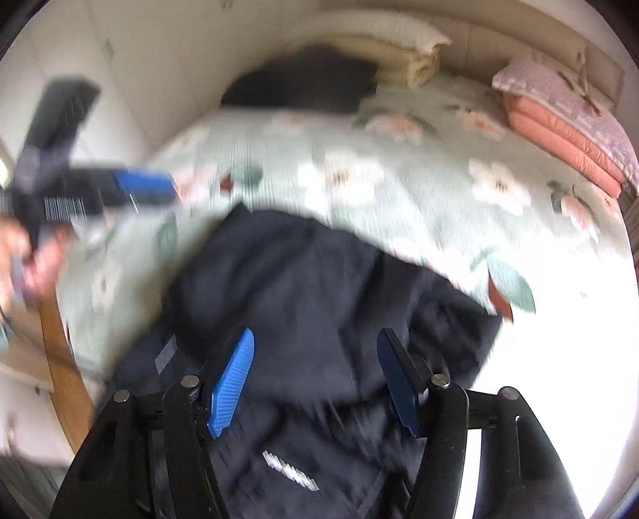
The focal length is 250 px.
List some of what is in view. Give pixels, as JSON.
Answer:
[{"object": "small white label", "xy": [291, 471]}]

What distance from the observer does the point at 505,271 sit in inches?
13.53

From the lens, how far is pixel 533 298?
311 mm

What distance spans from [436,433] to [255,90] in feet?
3.20

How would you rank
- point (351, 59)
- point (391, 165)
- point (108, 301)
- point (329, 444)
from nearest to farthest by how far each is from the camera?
1. point (329, 444)
2. point (108, 301)
3. point (391, 165)
4. point (351, 59)

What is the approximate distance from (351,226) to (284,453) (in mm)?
347

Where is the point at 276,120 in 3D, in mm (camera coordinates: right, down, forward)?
(-124, -406, 647)

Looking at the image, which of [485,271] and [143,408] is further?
[485,271]

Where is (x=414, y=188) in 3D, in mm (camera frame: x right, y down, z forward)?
(182, -136, 448)

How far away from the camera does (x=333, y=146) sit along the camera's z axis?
54.0cm

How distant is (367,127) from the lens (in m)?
0.58

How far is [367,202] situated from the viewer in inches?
17.08

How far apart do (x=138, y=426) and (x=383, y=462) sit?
0.25 m

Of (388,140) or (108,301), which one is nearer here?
(108,301)

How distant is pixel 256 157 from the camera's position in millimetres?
540

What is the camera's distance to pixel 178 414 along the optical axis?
5.9 cm

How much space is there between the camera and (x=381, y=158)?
50.3 cm

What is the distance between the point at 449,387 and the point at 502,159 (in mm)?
690
